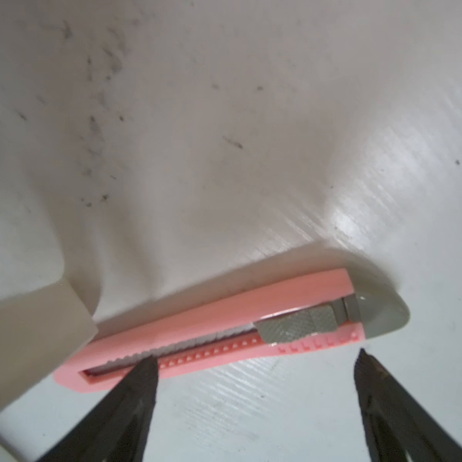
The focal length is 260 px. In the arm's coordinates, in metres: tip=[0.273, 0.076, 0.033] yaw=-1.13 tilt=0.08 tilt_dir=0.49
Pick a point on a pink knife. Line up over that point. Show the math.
Pink knife: at (217, 332)
Going straight down, the gripper lands at: (253, 345)
Error right in the picture ≈ -0.016 m
Error up in the picture ≈ 0.002 m
Picture right, in the arm's axes = (cos(yaw), sin(yaw)) = (cos(-1.13), sin(-1.13)) = (0.427, -0.904)
Picture up, in the arm's axes = (-sin(yaw), cos(yaw)) = (0.904, 0.427)
Move = error right × picture right + error up × picture up = -0.016 × (0.427, -0.904) + 0.002 × (0.904, 0.427) = (-0.005, 0.015) m
New position = tip + move = (0.273, 0.076) + (-0.005, 0.015) = (0.268, 0.091) m
Distance to move = √((-0.005)² + 0.015²) = 0.016 m
Lined up before the move (within 0.02 m)? 0.016 < 0.02, so yes
